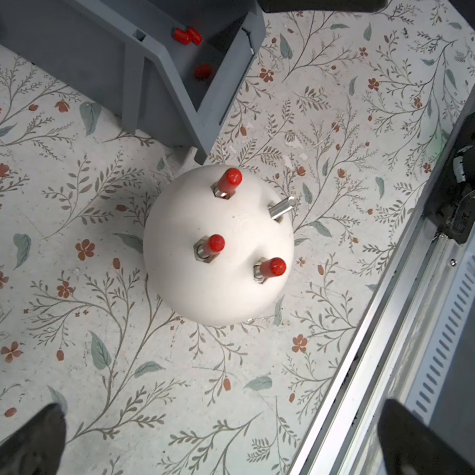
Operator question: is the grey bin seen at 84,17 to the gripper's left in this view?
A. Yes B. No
A
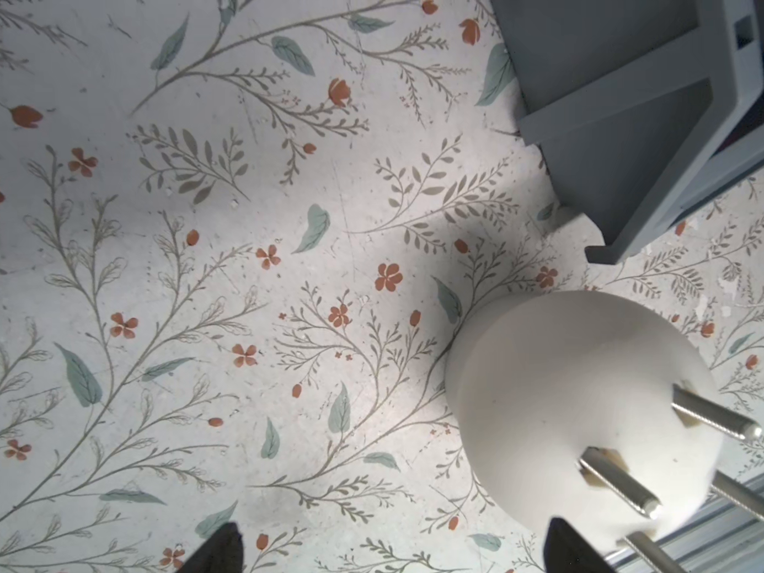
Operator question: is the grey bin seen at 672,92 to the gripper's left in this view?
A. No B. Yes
A
